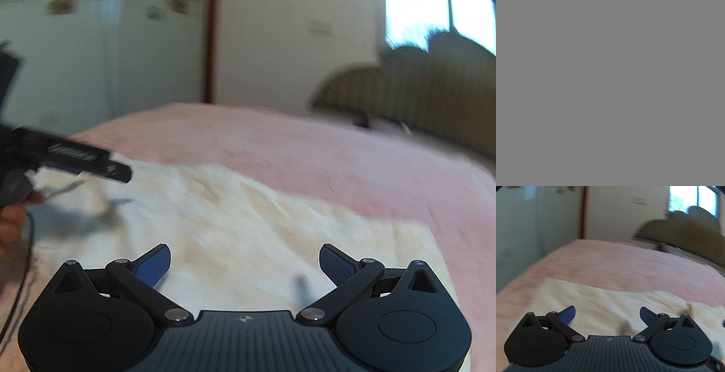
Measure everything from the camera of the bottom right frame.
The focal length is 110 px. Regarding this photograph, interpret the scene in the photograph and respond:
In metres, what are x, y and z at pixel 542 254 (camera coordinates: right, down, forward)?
(-0.592, -0.249, 0.800)

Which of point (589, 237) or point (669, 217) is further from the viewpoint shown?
point (589, 237)

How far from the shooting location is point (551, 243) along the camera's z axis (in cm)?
88.6

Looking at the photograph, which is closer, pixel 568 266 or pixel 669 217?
pixel 568 266

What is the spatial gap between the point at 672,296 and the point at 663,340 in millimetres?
243

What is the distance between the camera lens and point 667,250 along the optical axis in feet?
3.453

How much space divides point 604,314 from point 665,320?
13.4 centimetres

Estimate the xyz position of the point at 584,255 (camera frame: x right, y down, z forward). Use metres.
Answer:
(-0.110, -0.122, 0.463)

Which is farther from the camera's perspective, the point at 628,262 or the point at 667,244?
the point at 667,244

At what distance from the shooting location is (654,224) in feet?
3.889

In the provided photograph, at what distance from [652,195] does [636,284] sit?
57.72 inches

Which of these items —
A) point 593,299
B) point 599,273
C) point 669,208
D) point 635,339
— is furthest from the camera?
point 669,208

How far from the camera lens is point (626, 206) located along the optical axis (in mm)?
1185

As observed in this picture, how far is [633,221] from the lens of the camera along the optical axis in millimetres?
1275

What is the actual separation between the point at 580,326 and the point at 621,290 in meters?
0.156

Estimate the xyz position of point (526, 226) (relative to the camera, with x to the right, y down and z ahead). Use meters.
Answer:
(-0.595, -0.404, 0.512)

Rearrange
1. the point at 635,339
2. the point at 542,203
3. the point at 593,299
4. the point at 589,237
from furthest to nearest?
the point at 589,237 → the point at 542,203 → the point at 593,299 → the point at 635,339

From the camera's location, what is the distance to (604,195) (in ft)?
3.763

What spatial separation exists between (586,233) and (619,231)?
1.654ft

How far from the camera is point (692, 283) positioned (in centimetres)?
36.1

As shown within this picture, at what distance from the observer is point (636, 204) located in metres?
1.135

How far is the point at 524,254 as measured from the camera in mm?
579

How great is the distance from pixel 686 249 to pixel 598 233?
1.348 metres
